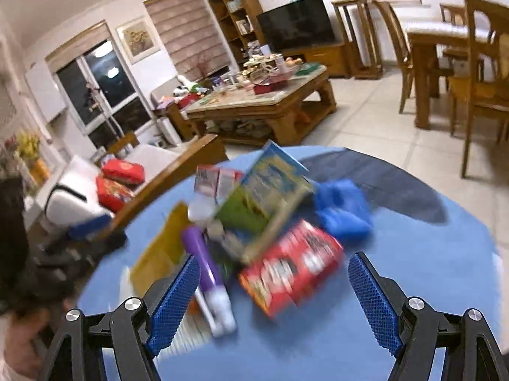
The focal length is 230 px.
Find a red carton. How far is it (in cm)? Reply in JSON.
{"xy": [293, 278], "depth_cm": 18.9}
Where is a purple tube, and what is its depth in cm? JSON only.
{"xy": [205, 267], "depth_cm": 21.8}
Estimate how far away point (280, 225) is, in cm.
23.8
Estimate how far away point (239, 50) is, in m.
3.704
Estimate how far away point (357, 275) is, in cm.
9.9
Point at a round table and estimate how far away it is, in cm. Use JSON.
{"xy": [401, 260], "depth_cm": 19.0}
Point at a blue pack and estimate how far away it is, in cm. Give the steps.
Position in the image: (341, 209)
Opposite edges: (315, 215), (370, 210)
Apparent span = √((370 - 315)² + (215 - 210)²) = 55 px
True span ≈ 6.1 cm
Distance from the camera = focal length × true span / apparent span = 230 × 6.1 / 55 = 25.5 cm
